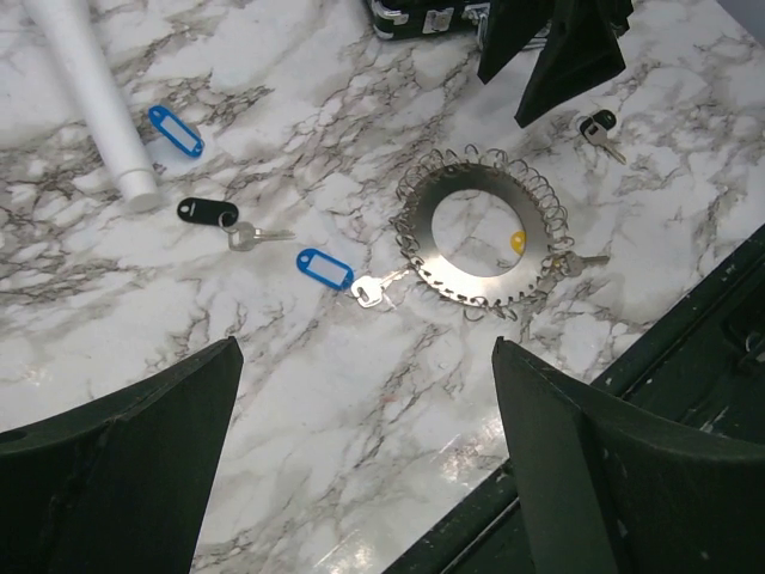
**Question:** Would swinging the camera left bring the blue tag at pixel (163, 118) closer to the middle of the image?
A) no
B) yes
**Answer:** B)

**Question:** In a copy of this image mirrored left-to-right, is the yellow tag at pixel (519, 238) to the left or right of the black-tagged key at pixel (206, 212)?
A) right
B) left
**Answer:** B)

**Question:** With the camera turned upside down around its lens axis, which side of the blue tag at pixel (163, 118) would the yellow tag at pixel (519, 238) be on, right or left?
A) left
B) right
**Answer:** A)

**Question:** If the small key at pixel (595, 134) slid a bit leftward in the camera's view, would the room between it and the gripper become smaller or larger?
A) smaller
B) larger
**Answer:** A)

